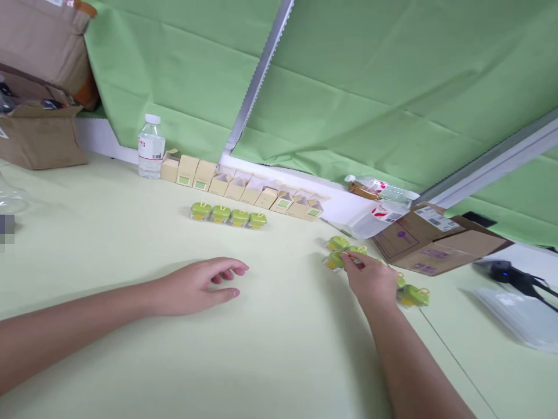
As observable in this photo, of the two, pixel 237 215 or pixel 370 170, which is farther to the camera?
pixel 370 170

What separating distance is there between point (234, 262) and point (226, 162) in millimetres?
390

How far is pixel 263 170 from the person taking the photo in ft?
1.796

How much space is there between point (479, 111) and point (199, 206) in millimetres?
747

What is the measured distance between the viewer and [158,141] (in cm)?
42.3

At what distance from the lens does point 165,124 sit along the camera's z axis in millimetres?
458

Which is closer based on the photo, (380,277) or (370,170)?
(380,277)

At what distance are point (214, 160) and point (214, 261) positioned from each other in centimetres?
39.5

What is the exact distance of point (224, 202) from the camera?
526 mm

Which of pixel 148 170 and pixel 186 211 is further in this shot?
pixel 148 170

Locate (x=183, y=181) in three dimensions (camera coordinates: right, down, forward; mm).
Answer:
(-290, -115, 510)

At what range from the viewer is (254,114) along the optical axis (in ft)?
1.707

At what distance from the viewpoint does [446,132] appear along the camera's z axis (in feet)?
1.961

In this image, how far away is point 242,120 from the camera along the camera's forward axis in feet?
1.688

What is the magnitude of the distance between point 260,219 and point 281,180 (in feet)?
0.624

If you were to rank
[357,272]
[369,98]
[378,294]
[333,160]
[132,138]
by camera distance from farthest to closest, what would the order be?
[333,160], [369,98], [132,138], [357,272], [378,294]

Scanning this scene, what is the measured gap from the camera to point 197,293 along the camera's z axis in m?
0.221

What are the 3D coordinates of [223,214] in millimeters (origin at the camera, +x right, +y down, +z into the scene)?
(-134, 15, 420)

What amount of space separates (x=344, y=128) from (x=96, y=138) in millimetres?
763

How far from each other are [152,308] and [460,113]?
0.832 meters

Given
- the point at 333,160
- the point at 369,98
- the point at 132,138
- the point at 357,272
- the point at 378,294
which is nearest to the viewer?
the point at 378,294

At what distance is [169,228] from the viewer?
0.362 metres

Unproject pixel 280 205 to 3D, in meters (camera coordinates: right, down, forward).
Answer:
(-0.001, -0.017, 0.589)
